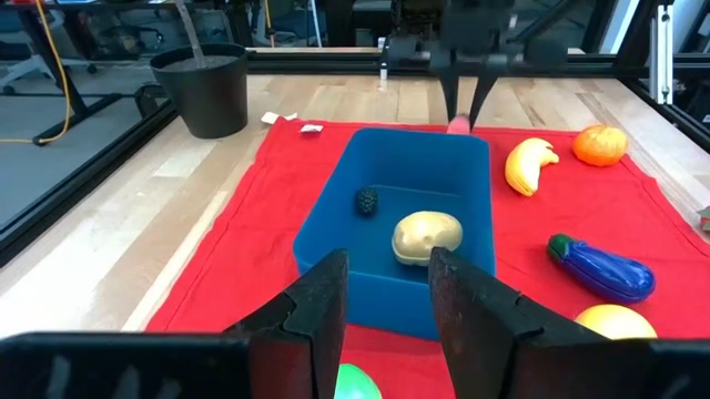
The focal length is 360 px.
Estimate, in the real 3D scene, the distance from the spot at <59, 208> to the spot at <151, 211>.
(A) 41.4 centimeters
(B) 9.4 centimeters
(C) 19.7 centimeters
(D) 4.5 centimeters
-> B
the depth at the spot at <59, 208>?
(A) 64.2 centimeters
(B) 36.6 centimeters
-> B
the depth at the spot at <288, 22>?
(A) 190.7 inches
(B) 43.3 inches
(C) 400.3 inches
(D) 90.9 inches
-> D
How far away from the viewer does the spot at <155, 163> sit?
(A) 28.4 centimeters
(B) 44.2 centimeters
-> B
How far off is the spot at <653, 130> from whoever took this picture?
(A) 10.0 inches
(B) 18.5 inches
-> B
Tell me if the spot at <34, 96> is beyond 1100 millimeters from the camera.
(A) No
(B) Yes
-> B
